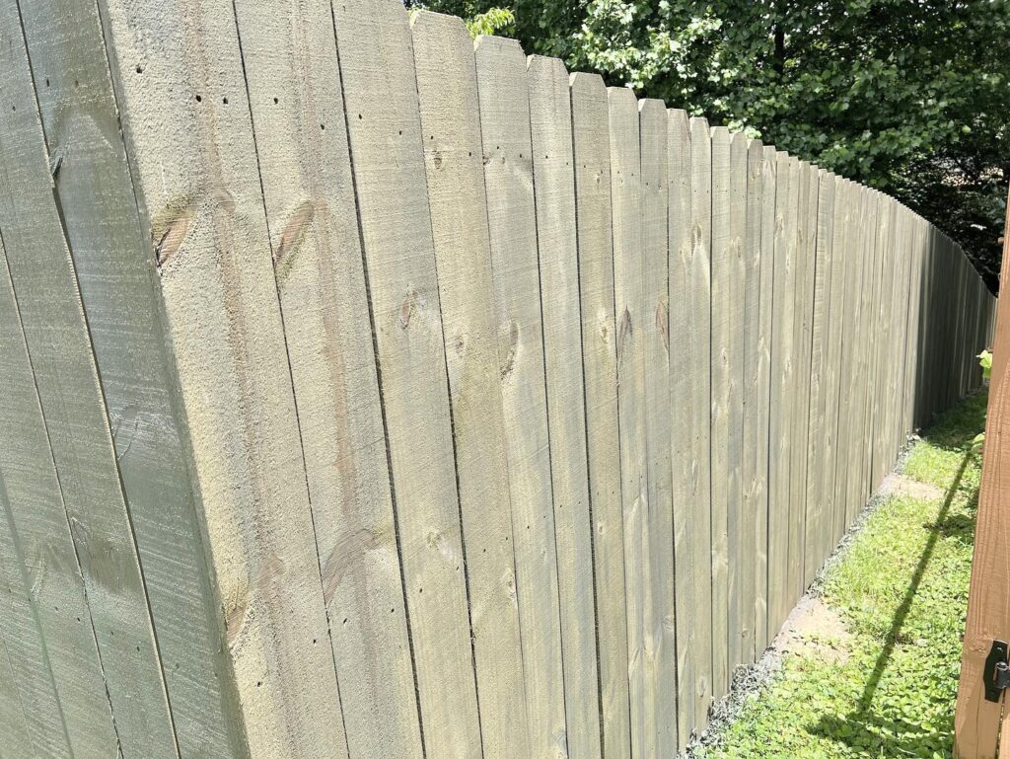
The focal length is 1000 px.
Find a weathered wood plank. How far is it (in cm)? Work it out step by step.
Location: (683, 417)
Opposite edges: (678, 110), (683, 746)
Span in the image = √((683 − 678)² + (746 − 110)²) = 636 px
Physical span ≈ 180.0 cm
Distance = focal length × physical span / span in the image = 1000 × 180.0 / 636 = 283.0 cm
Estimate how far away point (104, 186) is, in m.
1.58
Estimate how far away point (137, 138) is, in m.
1.53
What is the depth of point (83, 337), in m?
1.69
